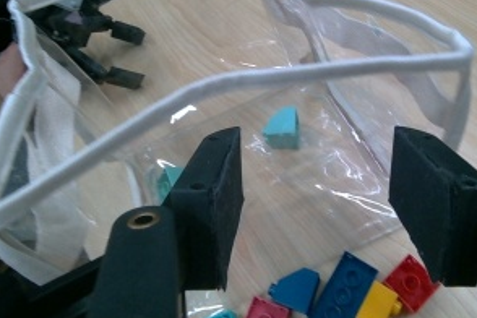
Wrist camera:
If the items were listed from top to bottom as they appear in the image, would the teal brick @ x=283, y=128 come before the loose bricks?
yes
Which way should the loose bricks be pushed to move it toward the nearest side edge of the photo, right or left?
right
